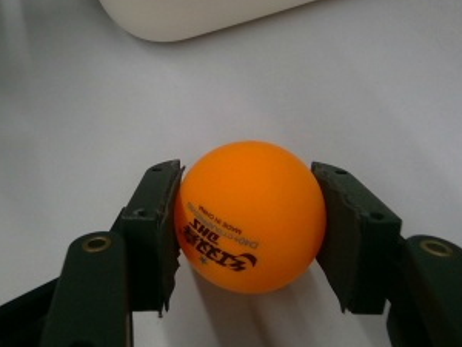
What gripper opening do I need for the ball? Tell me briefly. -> Close to 32 millimetres.
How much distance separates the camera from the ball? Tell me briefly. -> It's 62 millimetres away.
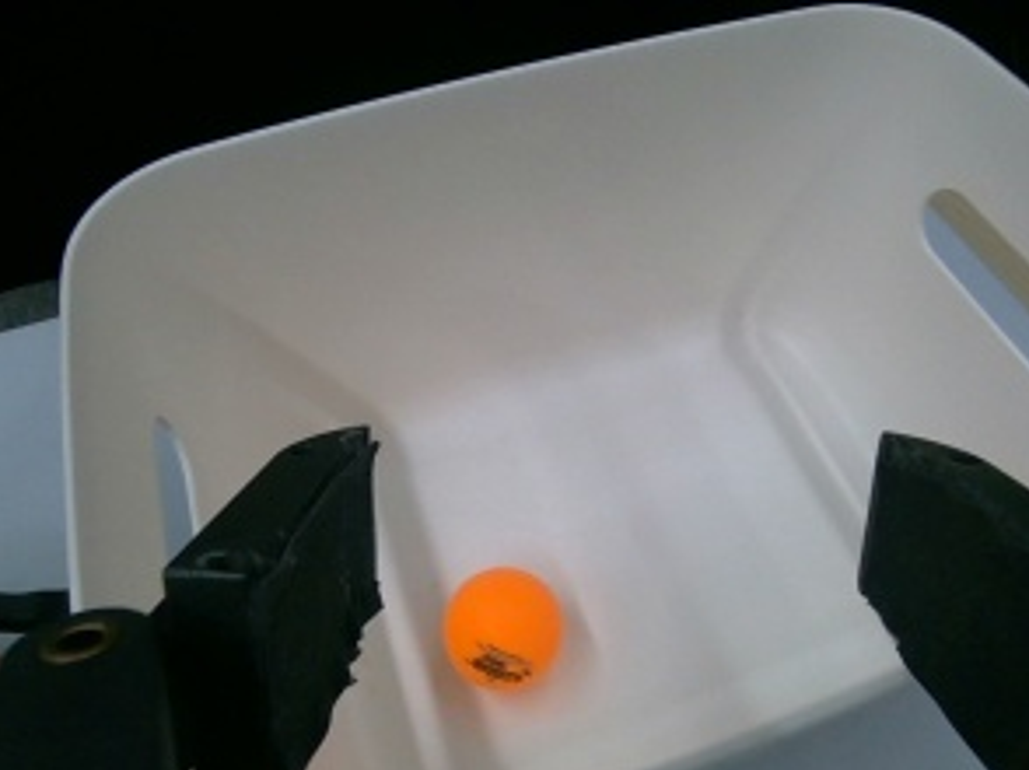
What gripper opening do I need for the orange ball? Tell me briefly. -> Close to 38 millimetres.
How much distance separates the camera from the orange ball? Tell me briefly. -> It's 243 millimetres away.
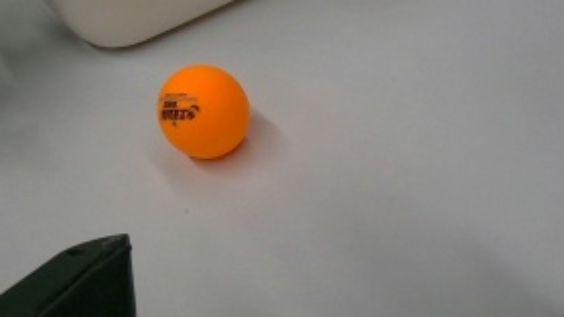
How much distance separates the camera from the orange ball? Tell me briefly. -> It's 179 millimetres away.
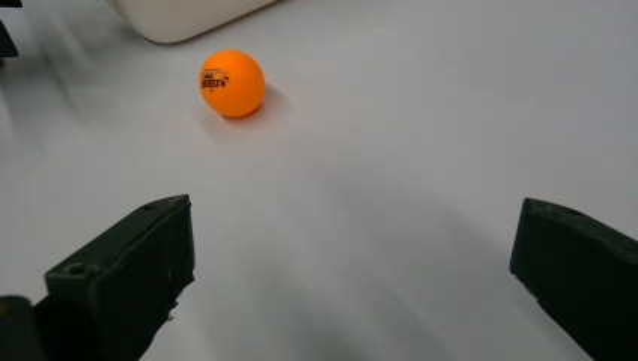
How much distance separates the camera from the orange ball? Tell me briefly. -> It's 187 millimetres away.
